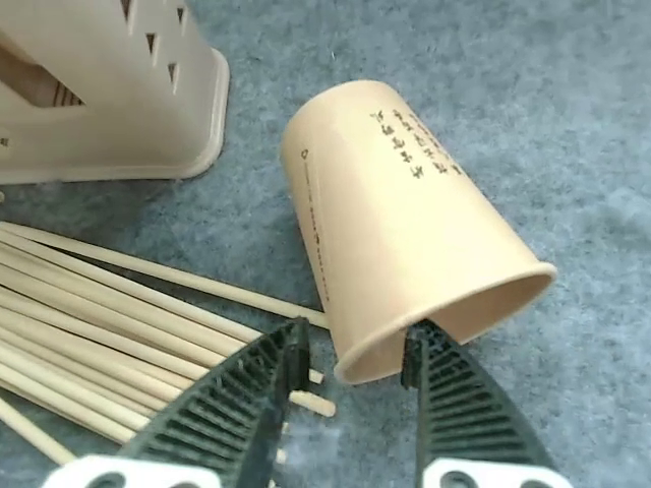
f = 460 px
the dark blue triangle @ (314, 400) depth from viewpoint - not found
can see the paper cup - yes
